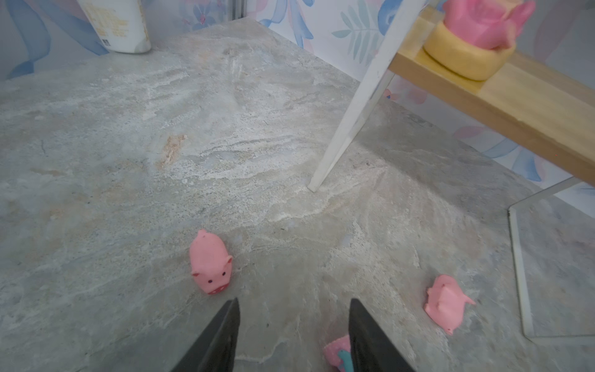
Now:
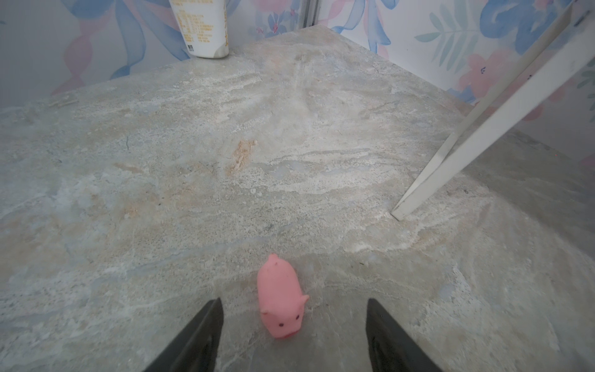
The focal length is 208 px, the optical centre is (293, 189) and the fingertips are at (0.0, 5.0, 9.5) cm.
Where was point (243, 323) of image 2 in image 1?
[181, 289]
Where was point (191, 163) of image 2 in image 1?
[119, 161]
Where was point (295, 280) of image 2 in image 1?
[222, 246]
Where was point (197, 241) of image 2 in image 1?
[132, 230]
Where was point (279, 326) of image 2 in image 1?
[209, 282]
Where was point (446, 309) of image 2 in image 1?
[346, 252]
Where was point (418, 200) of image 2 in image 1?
[324, 173]
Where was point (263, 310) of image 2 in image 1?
[193, 272]
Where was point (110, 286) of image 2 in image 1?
[45, 281]
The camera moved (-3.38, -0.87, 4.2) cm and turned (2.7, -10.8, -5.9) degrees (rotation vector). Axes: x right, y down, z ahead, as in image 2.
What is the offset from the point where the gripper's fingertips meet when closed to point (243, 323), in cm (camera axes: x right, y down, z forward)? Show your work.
Same point in image 1: (181, 289)
Lens distortion: small
Without the rotation = (181, 289) rotated by (-2.7, 10.8, 5.9) degrees = (216, 283)
Disparity in y = 283 - 323 = -40 px
Pixels from centre = 283 - 189 = 94 px
Depth = (focal length × move down - pixels from centre × move ahead) / disparity = (208 × (-0.87) - 94 × 4.2) / (-40) = (-180.96 - 394.8) / (-40) = -575.76 / (-40) = 14.4 cm
Right of the camera ≈ -3.4 cm
Down from the camera ≈ 8.7 cm
From the fingertips = (right, down, depth) - fingertips = (-3.4, 8.7, 14.4) - (0.0, 5.0, 9.5) = (-3.4, 3.7, 4.9) cm
Is that point where the fingertips would close? no
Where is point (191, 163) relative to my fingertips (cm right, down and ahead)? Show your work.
Same point in image 1: (119, 161)
Lens distortion: small, but non-square pixels can throw off triangulation
Depth ≈ 21.5 cm
Right of the camera ≈ -10.5 cm
Down from the camera ≈ -2.4 cm
From the fingertips = (right, down, depth) - fingertips = (-10.5, -2.4, 21.5) - (0.0, 5.0, 9.5) = (-10.5, -7.4, 12.0) cm
Is that point where the fingertips would close? no
